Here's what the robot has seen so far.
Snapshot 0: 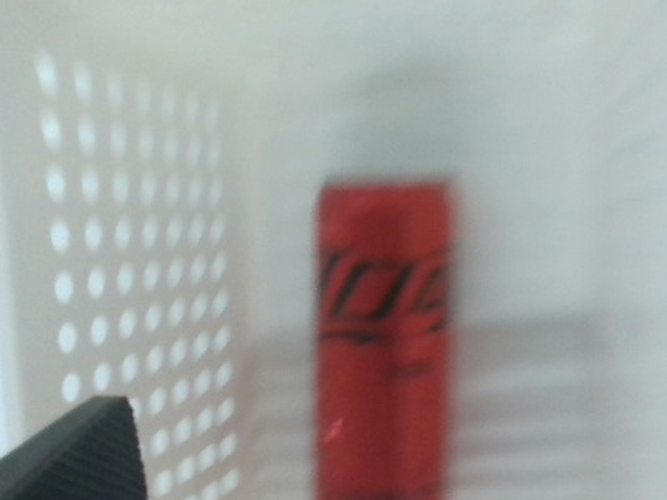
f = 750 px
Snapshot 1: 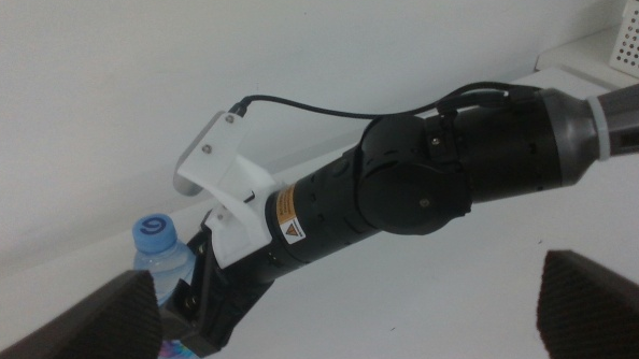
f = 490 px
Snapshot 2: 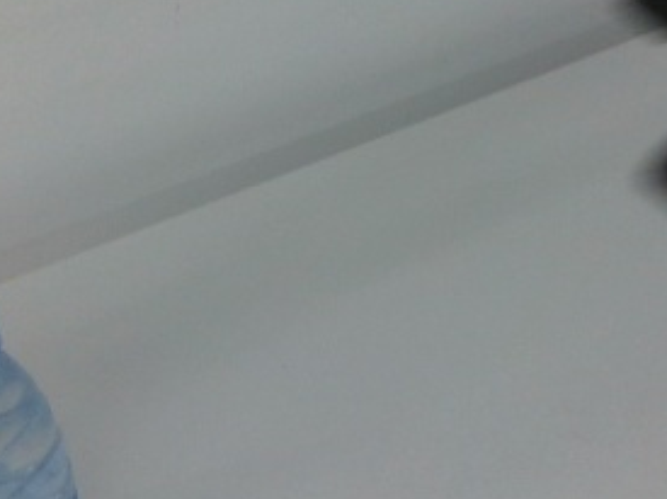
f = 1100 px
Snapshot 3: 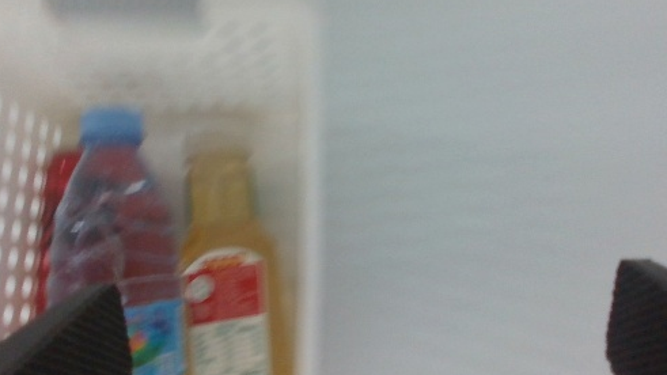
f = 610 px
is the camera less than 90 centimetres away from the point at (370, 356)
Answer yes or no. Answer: yes
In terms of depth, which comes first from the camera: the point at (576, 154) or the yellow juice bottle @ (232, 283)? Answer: the yellow juice bottle @ (232, 283)
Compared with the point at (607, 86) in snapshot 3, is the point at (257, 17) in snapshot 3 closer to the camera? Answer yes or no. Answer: yes
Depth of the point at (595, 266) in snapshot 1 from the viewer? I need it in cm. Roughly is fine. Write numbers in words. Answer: ten centimetres
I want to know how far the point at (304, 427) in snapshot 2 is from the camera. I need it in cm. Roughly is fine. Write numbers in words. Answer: fifty-seven centimetres
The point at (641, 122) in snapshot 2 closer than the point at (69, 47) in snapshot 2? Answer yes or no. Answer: no
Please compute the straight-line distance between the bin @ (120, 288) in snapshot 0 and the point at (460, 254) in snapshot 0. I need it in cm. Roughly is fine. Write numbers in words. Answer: fourteen centimetres
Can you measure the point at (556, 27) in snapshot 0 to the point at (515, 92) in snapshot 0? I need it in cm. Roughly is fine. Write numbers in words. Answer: three centimetres
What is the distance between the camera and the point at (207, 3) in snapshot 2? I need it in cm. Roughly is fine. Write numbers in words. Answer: seventy centimetres
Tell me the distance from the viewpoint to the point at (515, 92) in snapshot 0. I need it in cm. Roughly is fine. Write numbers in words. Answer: thirty centimetres
